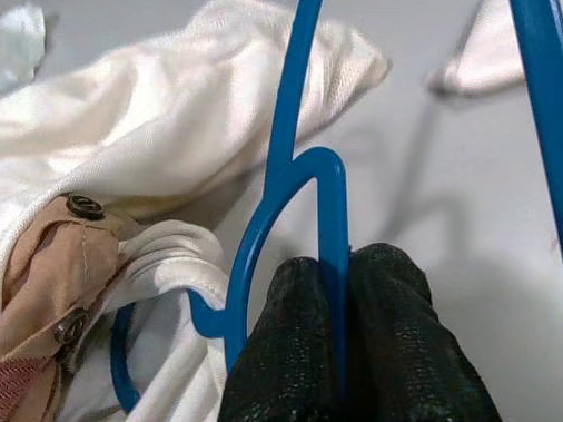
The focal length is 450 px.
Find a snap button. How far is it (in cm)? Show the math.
Position in the image: (81, 206)
Edge pixels: (66, 201), (103, 213)
Apparent size = √((103 − 66)² + (213 − 201)²) = 39 px
Real size ≈ 1.2 cm
Distance from the camera = focal length × real size / apparent size = 450 × 1.2 / 39 = 13.8 cm
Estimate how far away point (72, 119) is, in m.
0.244
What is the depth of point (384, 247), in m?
0.093
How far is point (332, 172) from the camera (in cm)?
10.0
